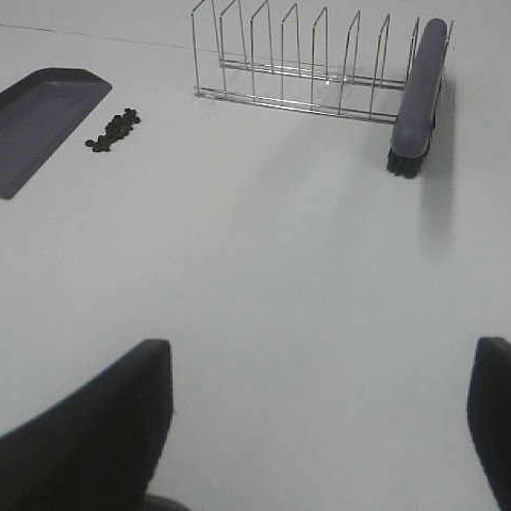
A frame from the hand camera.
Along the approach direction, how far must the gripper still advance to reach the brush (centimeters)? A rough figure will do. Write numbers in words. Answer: forty-two centimetres
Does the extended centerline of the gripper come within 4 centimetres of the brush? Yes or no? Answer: no
